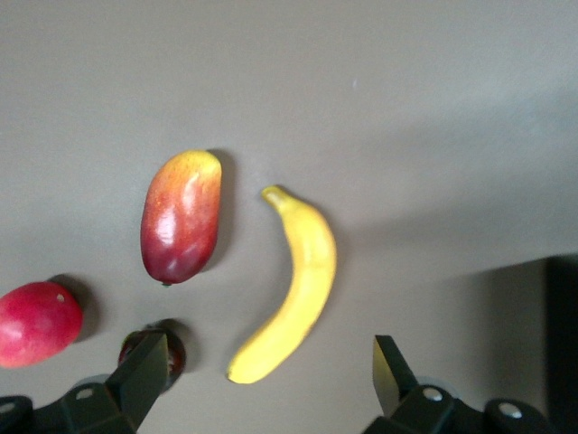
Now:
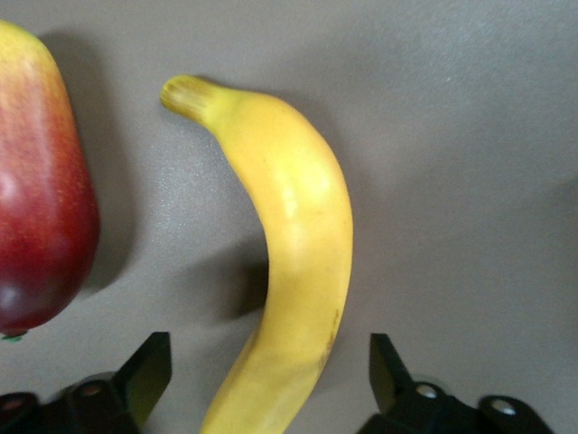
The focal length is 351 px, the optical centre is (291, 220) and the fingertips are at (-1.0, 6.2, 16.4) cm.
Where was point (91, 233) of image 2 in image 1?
[211, 248]
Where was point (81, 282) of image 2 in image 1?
[200, 269]
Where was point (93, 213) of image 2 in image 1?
[215, 239]
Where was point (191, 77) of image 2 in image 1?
[279, 188]
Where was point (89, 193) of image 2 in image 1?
[217, 229]
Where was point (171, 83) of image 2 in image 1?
[268, 189]
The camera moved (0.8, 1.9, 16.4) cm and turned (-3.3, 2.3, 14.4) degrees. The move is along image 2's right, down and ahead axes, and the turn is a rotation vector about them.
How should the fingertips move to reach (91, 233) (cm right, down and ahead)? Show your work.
In image 1: (211, 248)
Lens distortion: small
Without the rotation = (211, 248) rotated by (3.3, -2.3, -14.4) degrees = (204, 249)
Disparity in x = 204 - 91 = 113 px
Pixels from centre = 204 - 291 = -87 px
Depth = (focal length * move right - pixels from centre * move ahead) / disparity = (351 * 0.8 - (-87) * 16.4) / 113 = (280.8 - (-1426.8)) / 113 = 1707.6 / 113 = 15.1 cm
Right of the camera = (x - centre x) * depth / focal length = (91 - 291) * 15.1 / 351 = -8.6 cm
Down from the camera = (y - centre y) * depth / focal length = (233 - 220) * 15.1 / 351 = 0.6 cm
Offset = (right, down, depth) - fingertips = (-8.6, 0.6, 15.1) - (-1.0, 6.2, 16.4) = (-7.6, -5.6, -1.3) cm
Between the fingers? no
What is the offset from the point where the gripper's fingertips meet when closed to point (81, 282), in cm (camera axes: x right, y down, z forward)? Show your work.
In image 1: (200, 269)
Lens distortion: small
Without the rotation = (200, 269) rotated by (3.3, -2.3, -14.4) degrees = (198, 272)
Disparity in x = 198 - 81 = 117 px
Pixels from centre = 198 - 291 = -93 px
Depth = (focal length * move right - pixels from centre * move ahead) / disparity = (351 * 0.8 - (-93) * 16.4) / 117 = (280.8 - (-1525.2)) / 117 = 1806 / 117 = 15.4 cm
Right of the camera = (x - centre x) * depth / focal length = (81 - 291) * 15.4 / 351 = -9.2 cm
Down from the camera = (y - centre y) * depth / focal length = (282 - 220) * 15.4 / 351 = 2.7 cm
Offset = (right, down, depth) - fingertips = (-9.2, 2.7, 15.4) - (-1.0, 6.2, 16.4) = (-8.2, -3.5, -1.0) cm
Between the fingers? no
